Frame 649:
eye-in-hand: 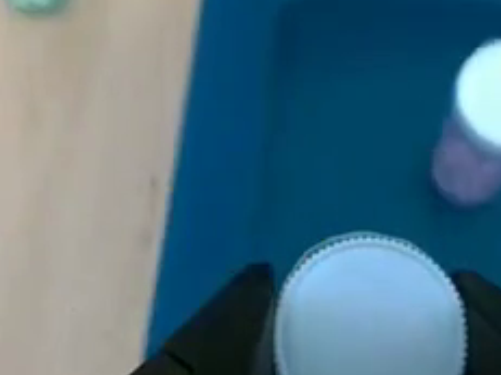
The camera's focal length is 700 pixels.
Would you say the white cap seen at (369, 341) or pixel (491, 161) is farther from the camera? pixel (491, 161)
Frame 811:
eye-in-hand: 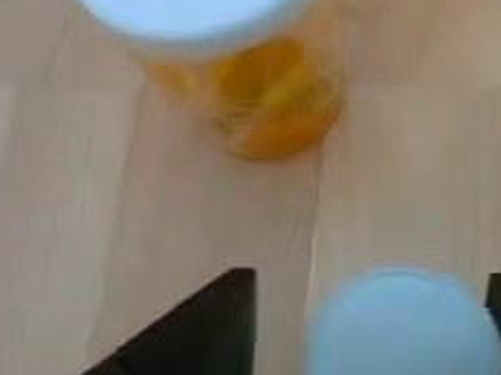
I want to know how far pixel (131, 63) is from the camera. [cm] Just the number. 18.3
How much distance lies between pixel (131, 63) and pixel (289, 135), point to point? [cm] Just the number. 5.3
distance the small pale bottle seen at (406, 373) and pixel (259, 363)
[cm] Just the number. 7.1
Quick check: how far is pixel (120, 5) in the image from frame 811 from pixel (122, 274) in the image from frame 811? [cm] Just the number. 7.8
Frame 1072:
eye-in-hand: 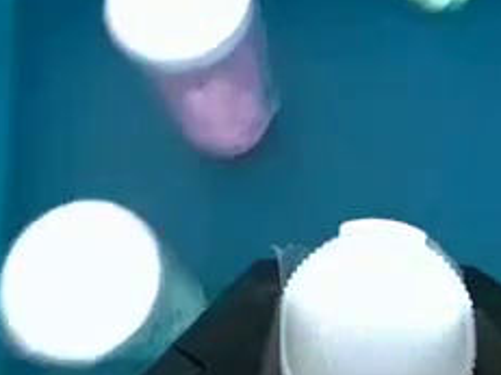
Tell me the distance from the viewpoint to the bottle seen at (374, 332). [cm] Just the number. 8.7
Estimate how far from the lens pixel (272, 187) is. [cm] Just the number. 18.5
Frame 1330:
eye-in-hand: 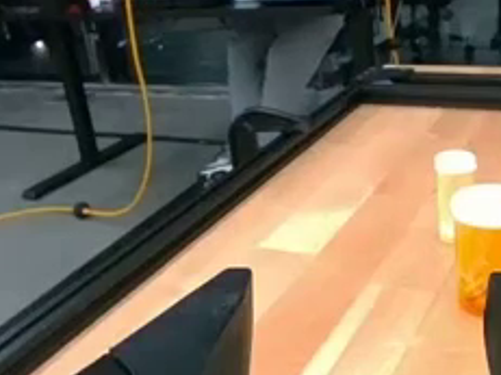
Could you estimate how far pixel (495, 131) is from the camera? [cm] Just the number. 67.4
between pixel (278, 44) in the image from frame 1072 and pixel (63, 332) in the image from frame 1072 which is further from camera pixel (278, 44) in the image from frame 1072
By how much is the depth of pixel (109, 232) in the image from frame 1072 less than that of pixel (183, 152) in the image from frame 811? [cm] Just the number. 5.5
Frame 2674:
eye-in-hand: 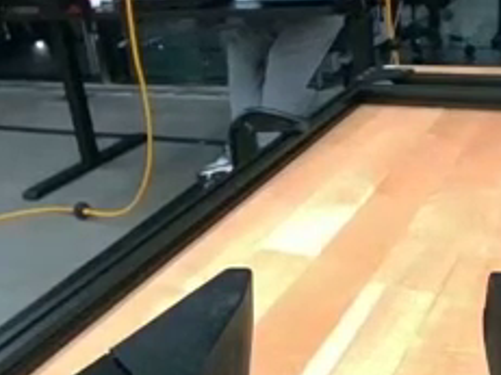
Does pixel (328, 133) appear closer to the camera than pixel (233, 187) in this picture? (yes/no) no
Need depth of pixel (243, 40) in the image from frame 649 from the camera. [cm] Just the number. 19.2
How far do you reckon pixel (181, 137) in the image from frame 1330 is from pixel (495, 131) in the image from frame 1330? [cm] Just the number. 288.2
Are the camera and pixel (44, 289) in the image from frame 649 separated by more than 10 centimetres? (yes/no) yes
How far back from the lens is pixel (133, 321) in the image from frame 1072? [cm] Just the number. 11.2
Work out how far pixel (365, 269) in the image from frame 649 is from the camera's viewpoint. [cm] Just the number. 9.1
